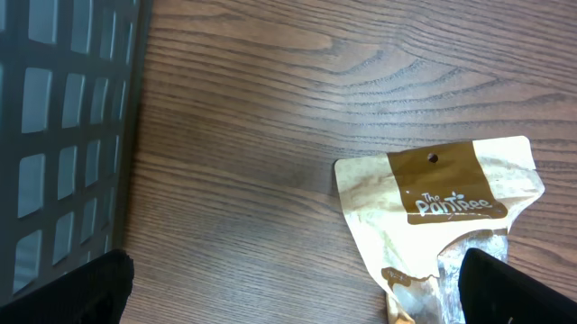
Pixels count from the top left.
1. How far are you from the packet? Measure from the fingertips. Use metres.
Roughly 0.160 metres.
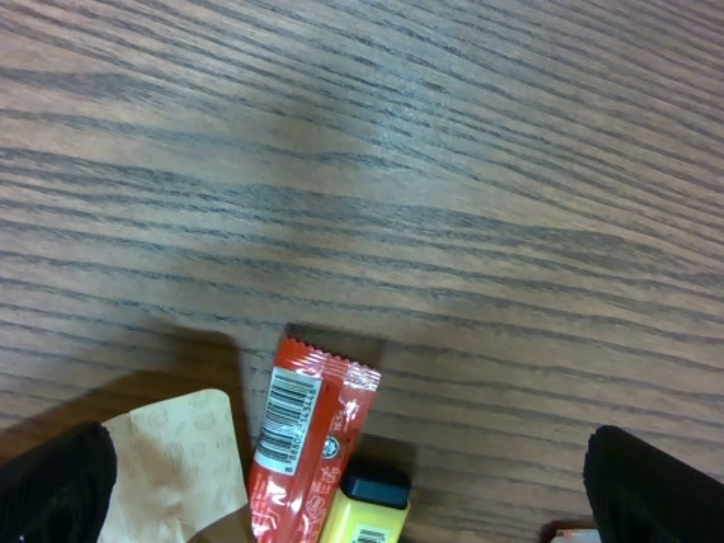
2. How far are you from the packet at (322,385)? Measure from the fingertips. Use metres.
Roughly 0.059 metres.
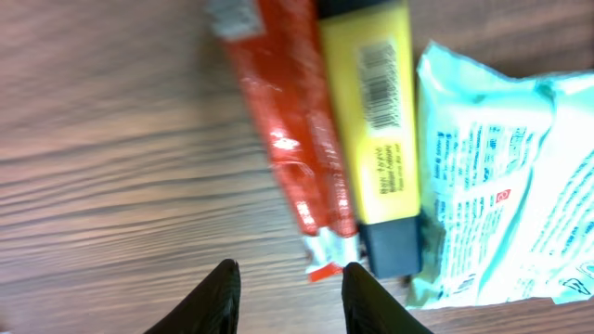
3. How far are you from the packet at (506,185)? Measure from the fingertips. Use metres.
Roughly 0.078 metres.
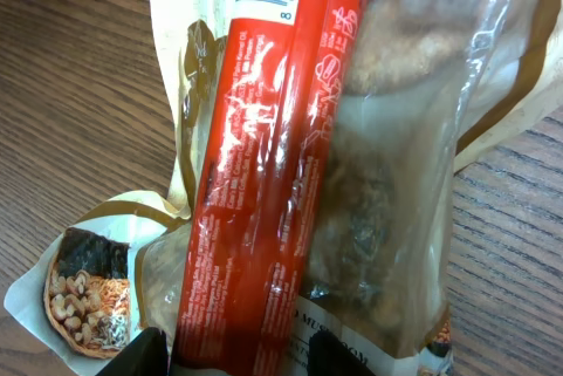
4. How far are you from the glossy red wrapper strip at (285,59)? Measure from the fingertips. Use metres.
Roughly 0.070 metres.
